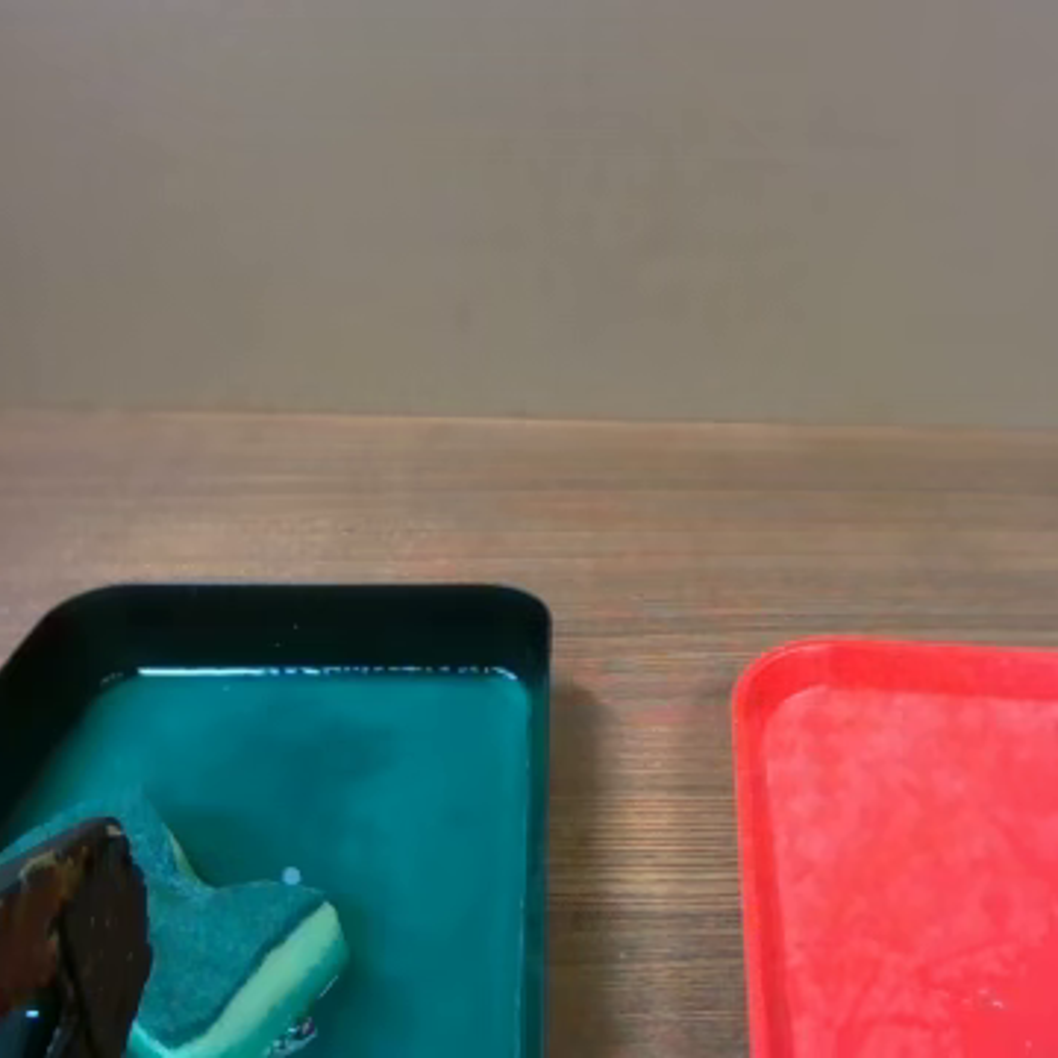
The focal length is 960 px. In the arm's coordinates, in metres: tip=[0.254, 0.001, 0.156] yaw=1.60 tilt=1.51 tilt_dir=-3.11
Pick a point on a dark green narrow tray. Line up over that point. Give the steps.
Dark green narrow tray: pixel (360, 739)
Going straight down, the gripper lands: below the picture
Offset right in the picture ≈ -0.089 m
Offset up in the picture ≈ 0.197 m
Picture right, in the arm's axes = (cos(yaw), sin(yaw)) = (cos(1.60), sin(1.60)) = (-0.029, 1.000)
Picture up, in the arm's axes = (-sin(yaw), cos(yaw)) = (-1.000, -0.029)
Move = offset right × picture right + offset up × picture up = -0.089 × (-0.029, 1.000) + 0.197 × (-1.000, -0.029) = (-0.194, -0.095) m
Goal = tip + move = (0.254, 0.001) + (-0.194, -0.095) = (0.060, -0.094) m
Length of the move = √((-0.194)² + (-0.095)²) = 0.216 m
Lined up to begin with (within 0.02 m)? 0.216 ≥ 0.02, so no
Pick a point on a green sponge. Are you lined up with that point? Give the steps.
Green sponge: pixel (224, 941)
Going straight down, the gripper lands: below the picture
Offset right in the picture ≈ -0.093 m
Offset up in the picture ≈ 0.089 m
Picture right, in the arm's axes = (cos(yaw), sin(yaw)) = (cos(1.60), sin(1.60)) = (-0.029, 1.000)
Picture up, in the arm's axes = (-sin(yaw), cos(yaw)) = (-1.000, -0.029)
Move = offset right × picture right + offset up × picture up = -0.093 × (-0.029, 1.000) + 0.089 × (-1.000, -0.029) = (-0.086, -0.096) m
Goal = tip + move = (0.254, 0.001) + (-0.086, -0.096) = (0.168, -0.095) m
Length of the move = √((-0.086)² + (-0.096)²) = 0.129 m
Lined up (within 0.02 m)? 0.129 ≥ 0.02, so no
